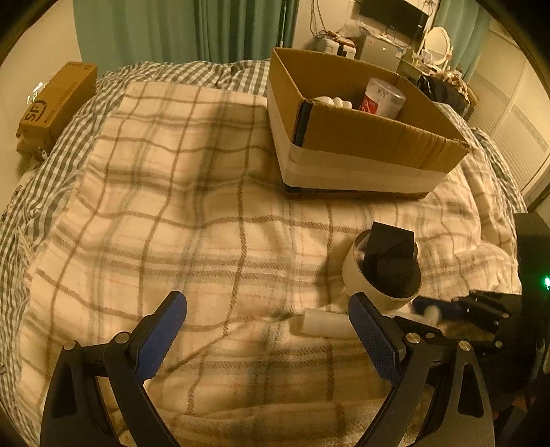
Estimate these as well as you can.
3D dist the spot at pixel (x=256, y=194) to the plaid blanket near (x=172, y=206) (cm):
9
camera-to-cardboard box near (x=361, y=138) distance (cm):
14
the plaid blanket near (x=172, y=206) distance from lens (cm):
20
